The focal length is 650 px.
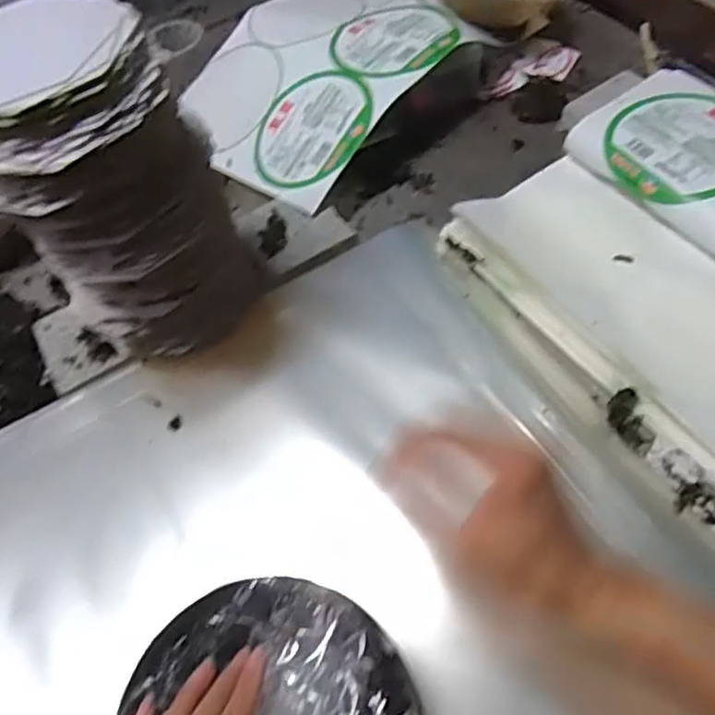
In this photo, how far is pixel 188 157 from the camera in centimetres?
50.2

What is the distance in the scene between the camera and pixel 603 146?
672 mm

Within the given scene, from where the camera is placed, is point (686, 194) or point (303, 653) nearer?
point (303, 653)

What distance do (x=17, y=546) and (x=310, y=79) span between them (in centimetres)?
57.7

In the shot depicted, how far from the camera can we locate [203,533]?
0.555 meters

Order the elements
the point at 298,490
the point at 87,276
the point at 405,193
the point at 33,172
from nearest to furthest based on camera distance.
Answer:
1. the point at 33,172
2. the point at 87,276
3. the point at 298,490
4. the point at 405,193

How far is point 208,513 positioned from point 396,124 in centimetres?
50.0

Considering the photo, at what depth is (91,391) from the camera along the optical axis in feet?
2.044

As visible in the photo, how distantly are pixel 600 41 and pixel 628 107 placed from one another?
8.77 inches

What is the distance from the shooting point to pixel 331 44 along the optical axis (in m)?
0.781

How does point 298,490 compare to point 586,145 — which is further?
point 586,145

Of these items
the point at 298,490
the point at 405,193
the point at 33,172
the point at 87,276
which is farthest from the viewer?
the point at 405,193

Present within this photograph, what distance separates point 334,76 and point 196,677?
0.629 metres

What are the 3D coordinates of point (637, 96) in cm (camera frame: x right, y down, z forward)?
(31.8, -29.6, 69.6)

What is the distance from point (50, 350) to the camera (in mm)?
654

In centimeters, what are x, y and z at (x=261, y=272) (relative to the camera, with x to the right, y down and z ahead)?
(-9.6, -8.7, 65.7)

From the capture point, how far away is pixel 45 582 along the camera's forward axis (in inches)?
21.23

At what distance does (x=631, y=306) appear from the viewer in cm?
59.7

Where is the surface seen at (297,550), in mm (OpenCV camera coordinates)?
(-50, 162, 561)

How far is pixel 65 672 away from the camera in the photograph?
1.675ft

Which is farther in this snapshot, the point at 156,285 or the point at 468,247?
the point at 468,247

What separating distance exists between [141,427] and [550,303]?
15.44 inches

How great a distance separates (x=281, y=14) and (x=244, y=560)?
70.4cm
